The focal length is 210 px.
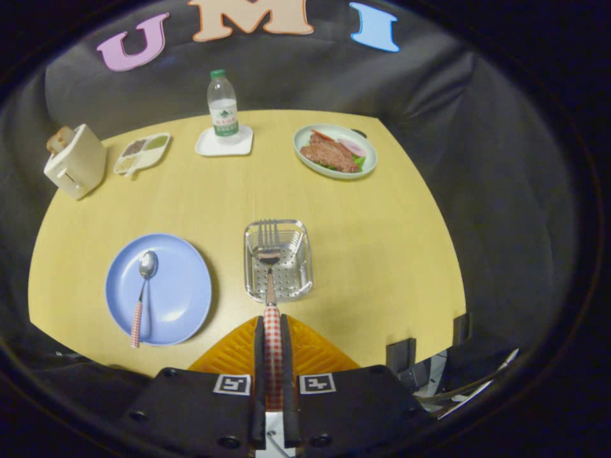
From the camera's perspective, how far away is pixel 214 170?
1.335 feet

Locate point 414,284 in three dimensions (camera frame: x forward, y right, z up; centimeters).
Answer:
(32.9, 20.0, -10.9)

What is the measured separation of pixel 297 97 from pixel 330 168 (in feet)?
1.268

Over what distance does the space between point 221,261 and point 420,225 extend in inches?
15.50

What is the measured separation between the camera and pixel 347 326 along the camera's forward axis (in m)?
0.284

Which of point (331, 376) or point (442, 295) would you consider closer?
point (331, 376)

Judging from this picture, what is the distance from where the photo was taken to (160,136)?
424mm

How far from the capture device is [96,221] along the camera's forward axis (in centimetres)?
29.8

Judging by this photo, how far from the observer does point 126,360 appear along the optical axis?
186 millimetres

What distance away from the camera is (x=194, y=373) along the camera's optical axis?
0.054 meters

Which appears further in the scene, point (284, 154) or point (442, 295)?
point (284, 154)

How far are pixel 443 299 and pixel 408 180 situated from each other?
1.045 feet

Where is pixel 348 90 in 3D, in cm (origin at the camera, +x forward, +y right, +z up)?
(53.4, 16.5, 52.5)

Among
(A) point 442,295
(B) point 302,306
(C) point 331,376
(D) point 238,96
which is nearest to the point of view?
(C) point 331,376

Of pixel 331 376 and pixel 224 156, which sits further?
pixel 224 156

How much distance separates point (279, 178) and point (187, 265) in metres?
0.260

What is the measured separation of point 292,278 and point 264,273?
45 millimetres

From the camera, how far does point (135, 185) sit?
362 mm

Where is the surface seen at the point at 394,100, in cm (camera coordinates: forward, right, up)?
(55.2, 34.1, 52.3)

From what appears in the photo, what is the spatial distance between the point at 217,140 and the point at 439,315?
0.644m

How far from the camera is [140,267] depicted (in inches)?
10.49

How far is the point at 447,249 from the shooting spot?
0.375m

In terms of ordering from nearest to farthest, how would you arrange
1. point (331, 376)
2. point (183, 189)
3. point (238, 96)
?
point (331, 376)
point (183, 189)
point (238, 96)
